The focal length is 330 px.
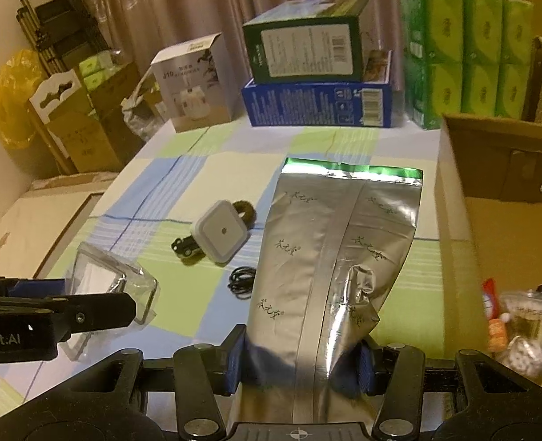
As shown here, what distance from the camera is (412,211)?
5.19 inches

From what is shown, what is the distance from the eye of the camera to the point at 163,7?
4.729 feet

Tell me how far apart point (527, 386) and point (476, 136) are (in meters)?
0.378

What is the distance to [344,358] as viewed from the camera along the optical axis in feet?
0.348

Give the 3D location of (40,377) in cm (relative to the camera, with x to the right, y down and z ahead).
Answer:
(-32.5, 20.3, 33.9)

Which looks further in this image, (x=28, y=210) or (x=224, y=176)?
(x=28, y=210)

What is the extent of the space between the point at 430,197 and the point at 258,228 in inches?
9.70

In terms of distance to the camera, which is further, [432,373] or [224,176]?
[224,176]

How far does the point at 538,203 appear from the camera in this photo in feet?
1.223

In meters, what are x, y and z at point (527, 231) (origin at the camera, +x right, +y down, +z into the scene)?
(0.339, 0.006, 0.346)

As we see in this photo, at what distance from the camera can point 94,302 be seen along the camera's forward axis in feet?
0.472

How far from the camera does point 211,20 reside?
1469mm

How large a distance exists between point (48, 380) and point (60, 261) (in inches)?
9.11

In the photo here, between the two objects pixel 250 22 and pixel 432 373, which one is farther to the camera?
pixel 250 22

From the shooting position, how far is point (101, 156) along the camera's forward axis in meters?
1.251

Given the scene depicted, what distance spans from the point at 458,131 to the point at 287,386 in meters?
0.373

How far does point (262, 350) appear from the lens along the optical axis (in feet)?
0.383

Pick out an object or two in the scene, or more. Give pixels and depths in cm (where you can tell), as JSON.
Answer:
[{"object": "white product box", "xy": [196, 82], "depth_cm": 63.9}, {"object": "cardboard box", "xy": [517, 131], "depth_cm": 31.8}, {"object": "coiled black cable", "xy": [242, 281]}, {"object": "blue box", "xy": [317, 104], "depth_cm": 59.0}, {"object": "clear plastic packet", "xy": [112, 286]}, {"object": "green box", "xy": [306, 46], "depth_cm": 51.6}]
